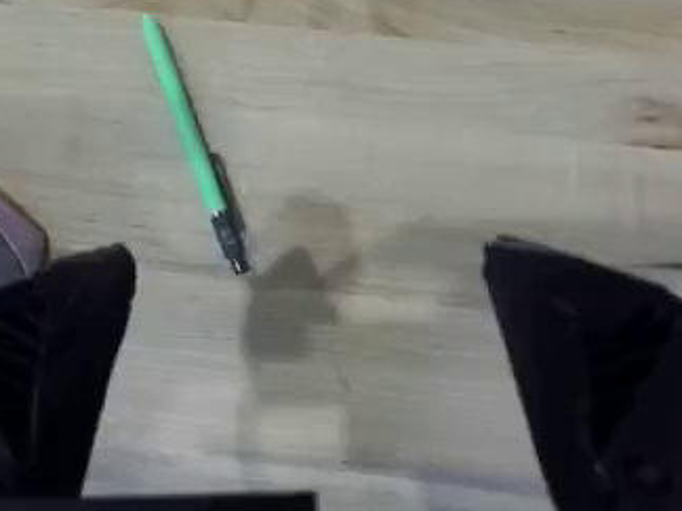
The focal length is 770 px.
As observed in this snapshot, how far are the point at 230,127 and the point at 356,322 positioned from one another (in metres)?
0.12

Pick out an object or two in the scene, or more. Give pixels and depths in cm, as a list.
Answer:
- green pen (190, 144): 39.4 cm

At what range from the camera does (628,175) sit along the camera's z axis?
39.6 cm

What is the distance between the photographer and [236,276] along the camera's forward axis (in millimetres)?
399

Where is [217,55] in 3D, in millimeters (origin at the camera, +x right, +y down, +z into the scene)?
(-66, -107, 402)

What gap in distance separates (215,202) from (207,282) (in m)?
0.04

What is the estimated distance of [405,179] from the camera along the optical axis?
1.307ft

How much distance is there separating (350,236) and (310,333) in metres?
0.05

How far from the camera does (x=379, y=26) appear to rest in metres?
0.40

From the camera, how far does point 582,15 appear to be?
399 mm

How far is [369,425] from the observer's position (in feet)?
1.30

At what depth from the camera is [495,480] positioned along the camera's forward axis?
0.40m

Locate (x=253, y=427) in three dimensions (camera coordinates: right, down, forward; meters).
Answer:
(-0.045, 0.088, 0.397)

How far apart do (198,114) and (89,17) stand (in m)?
0.08

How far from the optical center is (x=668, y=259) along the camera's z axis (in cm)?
39.5
